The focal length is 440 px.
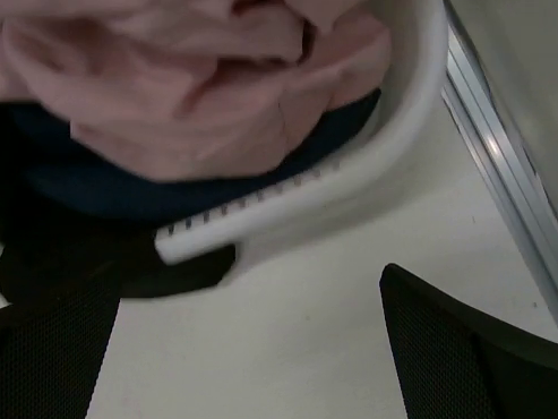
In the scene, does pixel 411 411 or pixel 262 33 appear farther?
pixel 262 33

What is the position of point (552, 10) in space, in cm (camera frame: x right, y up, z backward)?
(17.2, 12.5, -28.5)

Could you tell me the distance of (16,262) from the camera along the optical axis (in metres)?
0.272

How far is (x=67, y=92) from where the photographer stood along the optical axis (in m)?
0.222

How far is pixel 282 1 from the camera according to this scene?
8.24 inches

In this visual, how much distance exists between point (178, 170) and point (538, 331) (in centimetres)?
33.5

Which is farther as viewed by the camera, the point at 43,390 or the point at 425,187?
the point at 425,187

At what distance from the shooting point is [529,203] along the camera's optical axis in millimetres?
385

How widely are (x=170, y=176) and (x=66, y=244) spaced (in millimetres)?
81

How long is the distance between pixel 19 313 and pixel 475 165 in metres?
0.374

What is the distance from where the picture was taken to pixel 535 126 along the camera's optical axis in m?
0.369

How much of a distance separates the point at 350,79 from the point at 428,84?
0.048 metres

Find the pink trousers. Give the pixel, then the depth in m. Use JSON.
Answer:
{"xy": [177, 46], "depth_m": 0.198}

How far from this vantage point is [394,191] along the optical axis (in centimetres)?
39.2

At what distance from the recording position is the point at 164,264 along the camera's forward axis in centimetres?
27.0

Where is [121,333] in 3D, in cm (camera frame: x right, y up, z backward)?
(-15.5, -12.2, -42.7)

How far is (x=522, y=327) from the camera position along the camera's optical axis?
38.5 cm

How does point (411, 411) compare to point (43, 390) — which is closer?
point (43, 390)
